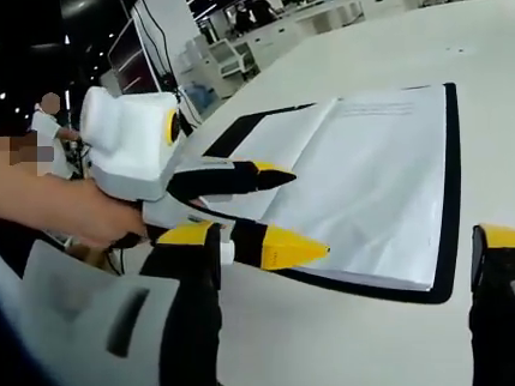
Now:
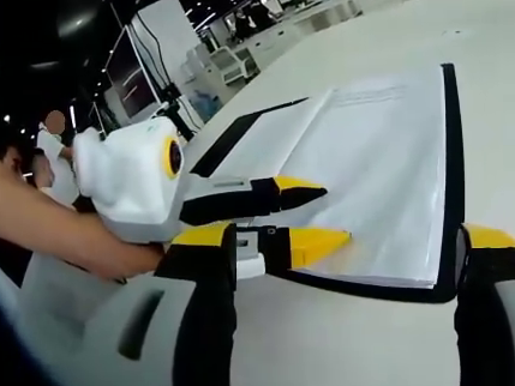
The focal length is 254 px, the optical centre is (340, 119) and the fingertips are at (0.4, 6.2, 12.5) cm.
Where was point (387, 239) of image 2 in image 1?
[390, 242]
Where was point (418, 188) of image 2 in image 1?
[419, 197]
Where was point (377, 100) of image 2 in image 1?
[383, 113]
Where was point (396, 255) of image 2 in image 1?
[398, 258]
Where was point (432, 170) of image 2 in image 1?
[433, 182]
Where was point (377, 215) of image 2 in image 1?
[380, 219]
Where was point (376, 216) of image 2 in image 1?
[379, 220]
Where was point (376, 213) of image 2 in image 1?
[379, 218]
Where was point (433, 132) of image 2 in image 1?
[435, 148]
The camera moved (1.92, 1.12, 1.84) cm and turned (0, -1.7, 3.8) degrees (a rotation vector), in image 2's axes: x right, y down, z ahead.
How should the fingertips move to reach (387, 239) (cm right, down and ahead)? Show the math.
Same point in image 1: (390, 242)
Lens distortion: too large to triangulate
Estimated depth ≈ 15.9 cm
Right of the camera ≈ 3.3 cm
Down from the camera ≈ 8.3 cm
From the fingertips = (right, down, depth) - fingertips = (3.3, 8.3, 15.9) - (0.4, 6.2, 12.5) = (2.9, 2.1, 3.4) cm
If I closed now, would that point be between the fingertips? no
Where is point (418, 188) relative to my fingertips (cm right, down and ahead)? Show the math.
Same point in image 1: (419, 197)
Lens distortion: too large to triangulate
Estimated depth ≈ 18.3 cm
Right of the camera ≈ 6.0 cm
Down from the camera ≈ 5.3 cm
From the fingertips = (right, down, depth) - fingertips = (6.0, 5.3, 18.3) - (0.4, 6.2, 12.5) = (5.6, -0.9, 5.8) cm
If I closed now, would that point be between the fingertips? no
